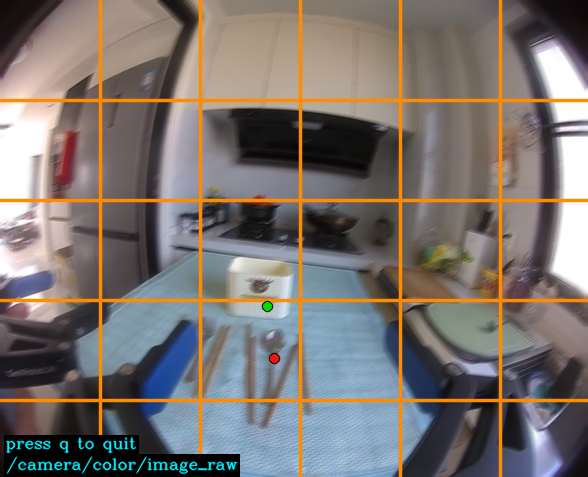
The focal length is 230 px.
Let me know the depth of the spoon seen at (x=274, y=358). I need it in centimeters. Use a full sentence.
The estimated depth of the spoon seen at (x=274, y=358) from the camera is 42.2cm.
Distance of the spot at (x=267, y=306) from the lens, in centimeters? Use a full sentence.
From the look of it, the spot at (x=267, y=306) is 56.3cm from the camera.
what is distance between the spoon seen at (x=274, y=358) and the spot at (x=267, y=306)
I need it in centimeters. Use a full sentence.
The estimated distance from the spot at (x=267, y=306) to the spoon seen at (x=274, y=358) is 16.2cm.
